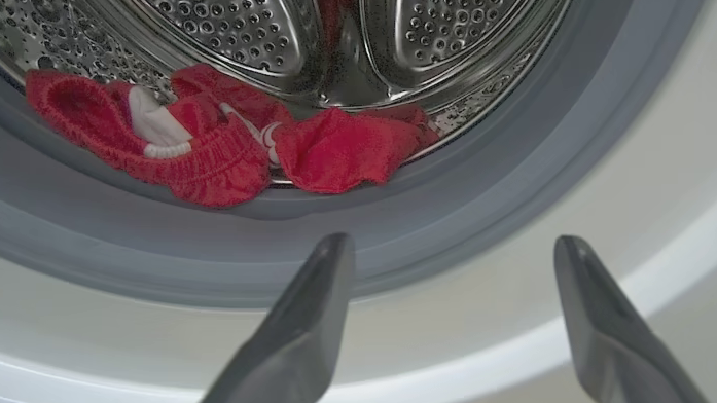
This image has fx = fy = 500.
Question: Let me know the depth of the spot at pixel <168, 323>. Answer in meters.
Answer: The camera is 0.261 metres from the spot at pixel <168, 323>.

Question: Let me know the depth of the spot at pixel <706, 85>. Answer in meters.
Answer: The camera is 0.160 metres from the spot at pixel <706, 85>.

Question: Let me know the depth of the spot at pixel <685, 147>. Answer in meters.
Answer: The camera is 0.175 metres from the spot at pixel <685, 147>.

Question: Let me know the depth of the spot at pixel <393, 36>. Answer in meters.
Answer: The camera is 0.470 metres from the spot at pixel <393, 36>.

Question: Let me know the depth of the spot at pixel <294, 217>. Answer in meters.
Answer: The camera is 0.255 metres from the spot at pixel <294, 217>.

